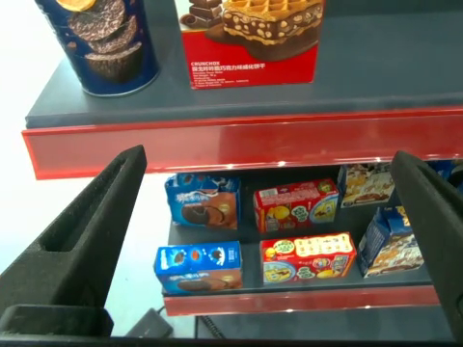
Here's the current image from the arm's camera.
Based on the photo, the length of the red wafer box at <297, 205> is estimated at 151 millimetres.
